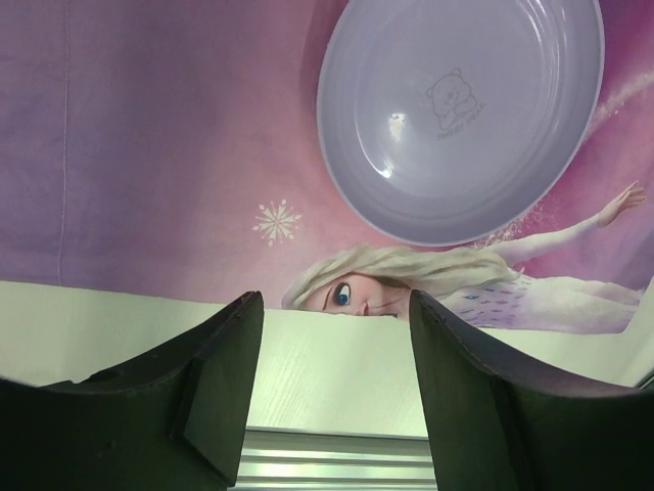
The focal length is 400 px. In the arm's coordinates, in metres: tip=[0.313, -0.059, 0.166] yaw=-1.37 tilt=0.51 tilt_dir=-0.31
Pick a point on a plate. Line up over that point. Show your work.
Plate: pixel (457, 104)
Going straight down, the gripper lands at: (281, 190)
Offset right in the picture ≈ 0.126 m
Offset up in the picture ≈ 0.053 m
Picture right, in the arm's axes = (cos(yaw), sin(yaw)) = (cos(-1.37), sin(-1.37)) = (0.199, -0.980)
Picture up, in the arm's axes = (-sin(yaw), cos(yaw)) = (0.980, 0.199)
Move = offset right × picture right + offset up × picture up = 0.126 × (0.199, -0.980) + 0.053 × (0.980, 0.199) = (0.077, -0.113) m
Goal = tip + move = (0.313, -0.059) + (0.077, -0.113) = (0.390, -0.172) m
Distance to move = √(0.077² + (-0.113)²) = 0.137 m
Lined up before moving (within 0.02 m)? 0.137 ≥ 0.02, so no
